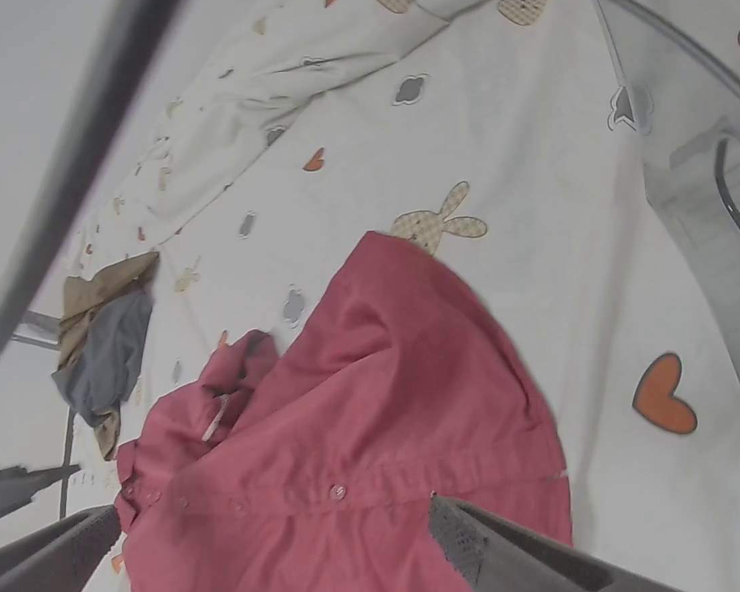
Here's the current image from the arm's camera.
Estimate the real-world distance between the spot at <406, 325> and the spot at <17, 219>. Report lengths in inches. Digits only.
70.5
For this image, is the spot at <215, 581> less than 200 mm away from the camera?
no
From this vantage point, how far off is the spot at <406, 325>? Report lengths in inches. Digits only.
9.1
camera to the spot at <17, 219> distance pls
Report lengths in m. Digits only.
1.038
